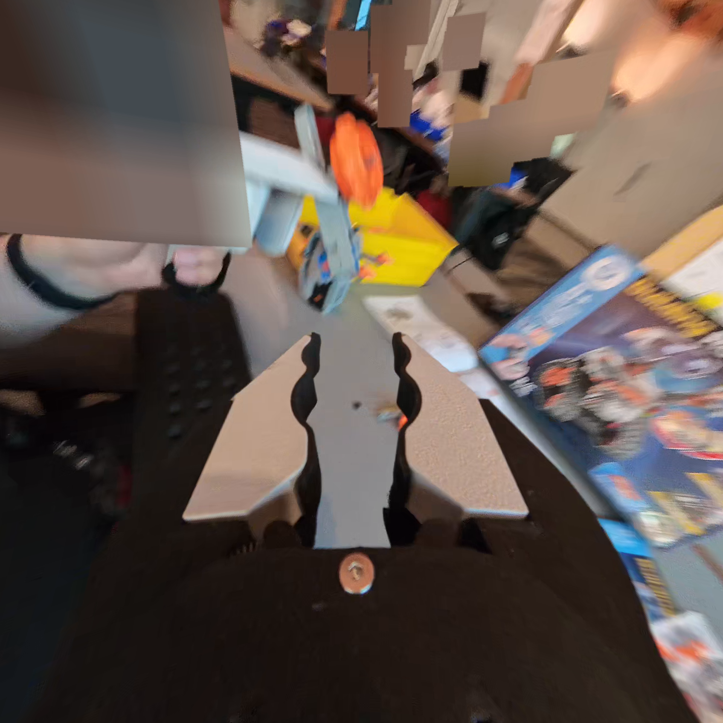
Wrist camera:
1. How distant is point (285, 208) from the yellow bin near (395, 238)? In m, please.
0.338m
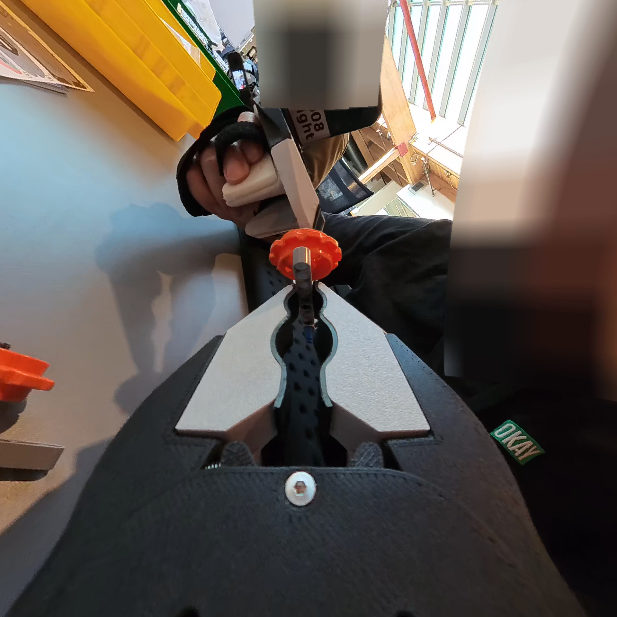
2. How distant is point (41, 285) from the orange sprocket wheel near (326, 254)? In m, please.
0.154m
